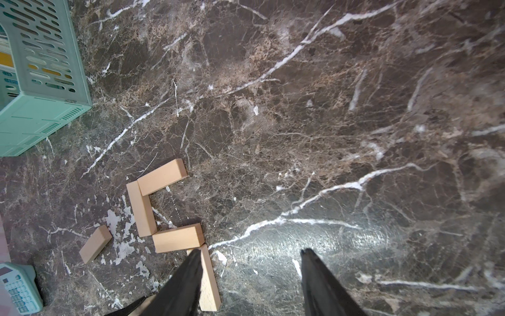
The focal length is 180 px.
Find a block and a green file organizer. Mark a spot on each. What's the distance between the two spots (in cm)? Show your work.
Block: pixel (171, 172), depth ~ 27.3 cm
Green file organizer: pixel (44, 92), depth ~ 28.4 cm
Difference across the image ~ 24.1 cm
Depth difference = 28.4 - 27.3 = 1.1 cm
Straight-line distance = sqrt(difference across the image**2 + depth difference**2) = sqrt(24.1**2 + 1.1**2) = 24.1 cm
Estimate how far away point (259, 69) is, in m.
0.23
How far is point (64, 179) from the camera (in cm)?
39.2
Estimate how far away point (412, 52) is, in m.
0.18
